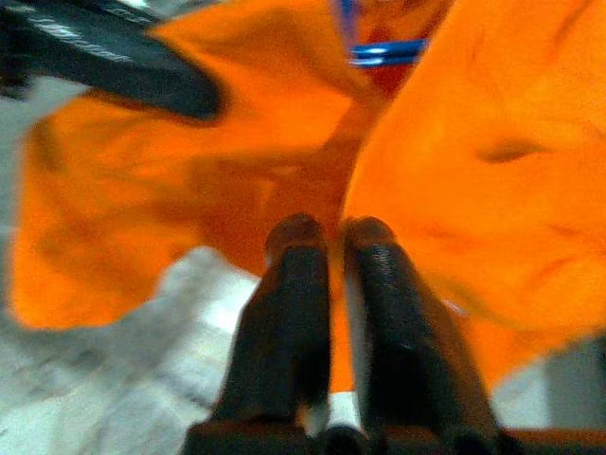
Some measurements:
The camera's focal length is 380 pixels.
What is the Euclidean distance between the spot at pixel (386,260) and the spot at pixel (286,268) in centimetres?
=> ~1.9 centimeters.
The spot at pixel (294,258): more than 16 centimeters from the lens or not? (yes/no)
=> No.
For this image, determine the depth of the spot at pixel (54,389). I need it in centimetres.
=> ~73.4 centimeters.
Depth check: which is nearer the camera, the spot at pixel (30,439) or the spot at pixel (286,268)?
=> The spot at pixel (286,268).
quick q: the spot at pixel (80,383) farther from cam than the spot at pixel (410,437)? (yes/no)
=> Yes.
